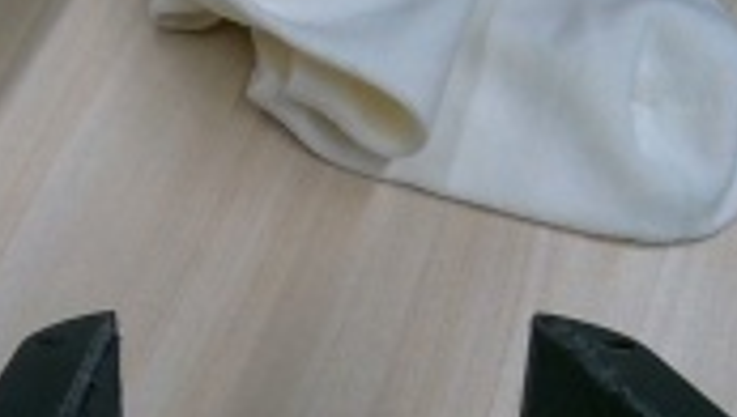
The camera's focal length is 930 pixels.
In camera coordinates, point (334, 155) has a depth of 209 mm.
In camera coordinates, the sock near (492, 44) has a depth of 230 mm.
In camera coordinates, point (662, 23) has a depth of 226 mm.
